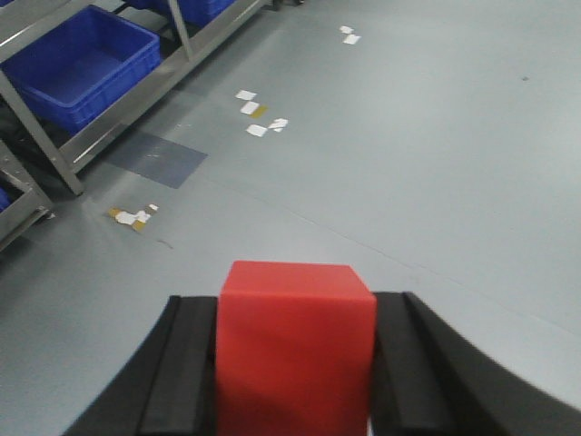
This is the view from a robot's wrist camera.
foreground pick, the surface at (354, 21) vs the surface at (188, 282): surface at (188, 282)
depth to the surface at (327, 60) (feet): 6.5
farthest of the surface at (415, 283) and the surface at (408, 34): surface at (408, 34)
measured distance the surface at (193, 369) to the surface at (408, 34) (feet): 6.9
